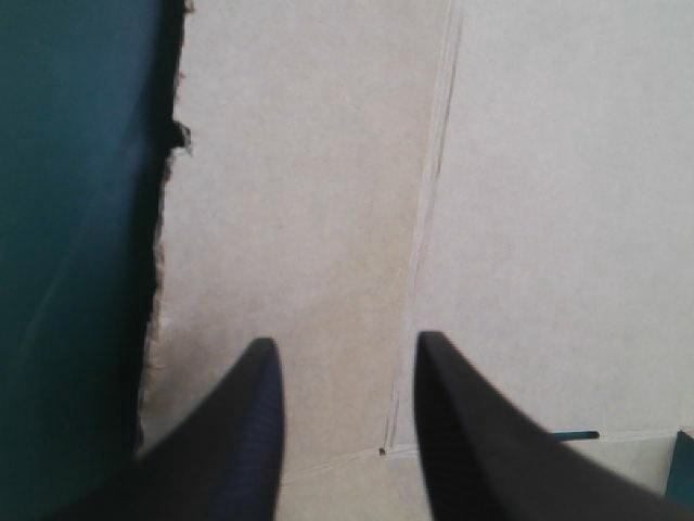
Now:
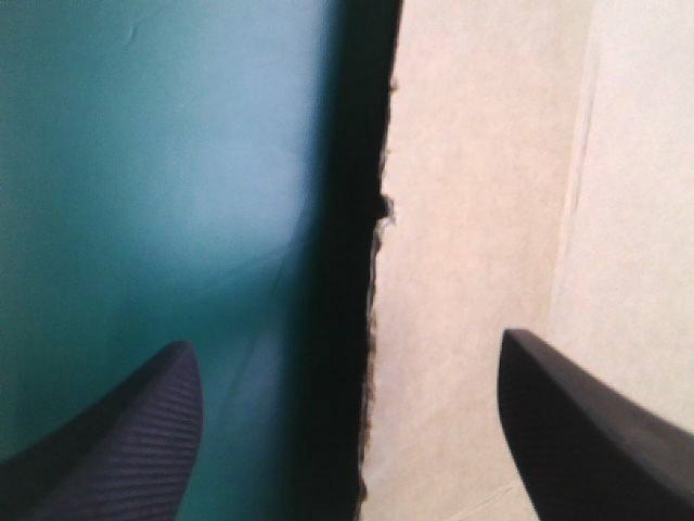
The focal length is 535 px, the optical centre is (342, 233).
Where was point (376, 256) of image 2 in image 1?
[165, 186]
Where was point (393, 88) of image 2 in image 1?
[188, 9]
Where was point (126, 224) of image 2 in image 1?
out of view
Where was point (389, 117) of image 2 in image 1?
[183, 39]
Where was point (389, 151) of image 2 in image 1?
[183, 75]
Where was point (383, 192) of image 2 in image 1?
[175, 119]
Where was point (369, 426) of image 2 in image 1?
[151, 366]
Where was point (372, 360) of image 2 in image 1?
[158, 298]
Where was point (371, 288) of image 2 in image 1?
[159, 220]
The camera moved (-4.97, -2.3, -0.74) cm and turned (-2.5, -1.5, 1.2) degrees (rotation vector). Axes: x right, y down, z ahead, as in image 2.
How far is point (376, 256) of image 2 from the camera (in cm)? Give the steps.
Match in image 1: (165, 186)
Lens distortion: small
Corrected for the turn = (165, 186) rotated by (2.5, 1.5, -1.2) degrees = (178, 166)
Parallax in x = 178 - 376 = -198 px
Pixels from centre = 178 - 342 = -164 px
Depth = (focal length * move right - pixels from centre * move ahead) / parallax = (535 * (-4.97) - (-164) * (-0.74)) / (-198) = (-2658.95 - 121.36) / (-198) = -2780.31 / (-198) = 14.0 cm
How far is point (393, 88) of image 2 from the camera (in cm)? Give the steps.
Match in image 1: (188, 9)
Lens distortion: small
Corrected for the turn = (188, 9) rotated by (2.5, 1.5, -1.2) degrees = (195, -14)
Parallax in x = 195 - 393 = -198 px
Pixels from centre = 195 - 342 = -147 px
Depth = (focal length * move right - pixels from centre * move ahead) / parallax = (535 * (-4.97) - (-147) * (-0.74)) / (-198) = (-2658.95 - 108.78) / (-198) = -2767.73 / (-198) = 14.0 cm
